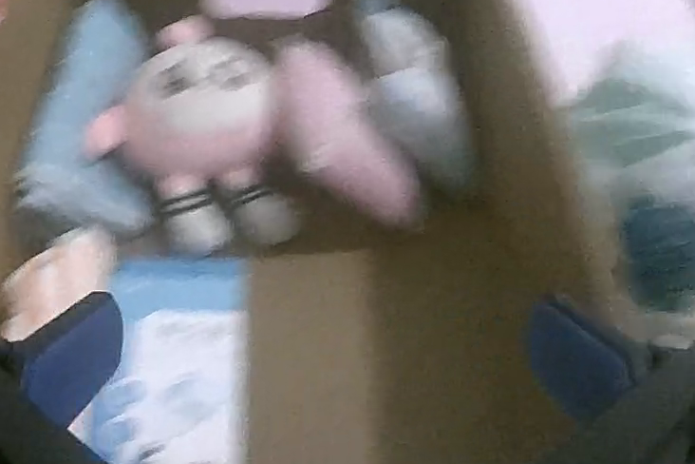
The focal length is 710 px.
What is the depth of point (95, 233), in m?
0.370
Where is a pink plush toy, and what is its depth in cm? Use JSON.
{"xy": [195, 125], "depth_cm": 38.3}
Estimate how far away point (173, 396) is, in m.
0.306
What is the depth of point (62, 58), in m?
0.415
